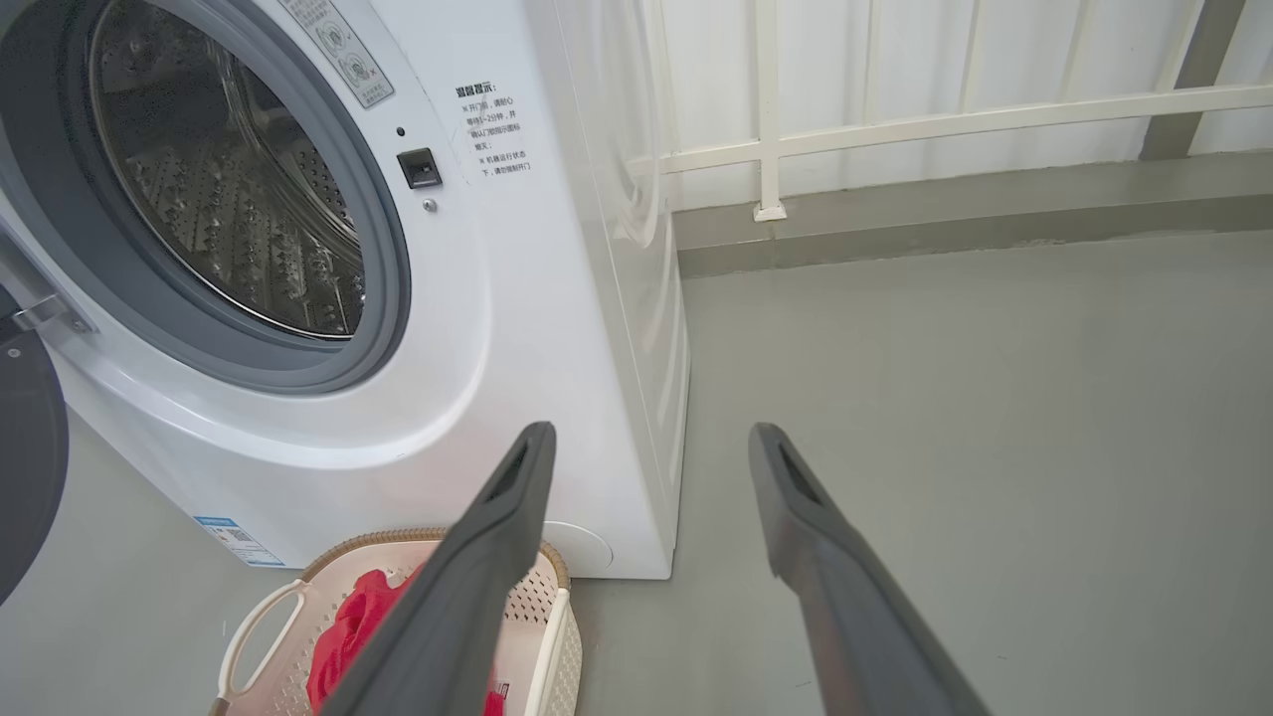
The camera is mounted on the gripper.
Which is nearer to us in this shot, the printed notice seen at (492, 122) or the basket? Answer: printed notice
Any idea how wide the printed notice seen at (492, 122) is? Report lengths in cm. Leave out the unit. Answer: 3.1
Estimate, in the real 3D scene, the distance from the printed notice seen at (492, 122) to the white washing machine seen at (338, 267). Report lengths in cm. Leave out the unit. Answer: 50.9
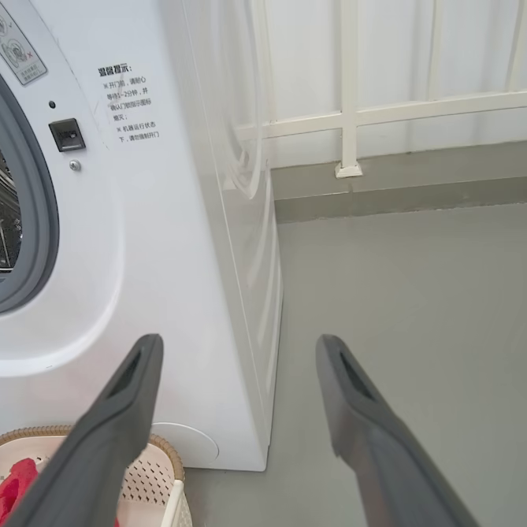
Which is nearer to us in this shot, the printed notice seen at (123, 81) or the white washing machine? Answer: printed notice
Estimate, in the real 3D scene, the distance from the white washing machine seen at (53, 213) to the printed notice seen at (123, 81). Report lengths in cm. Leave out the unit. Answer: 14.4
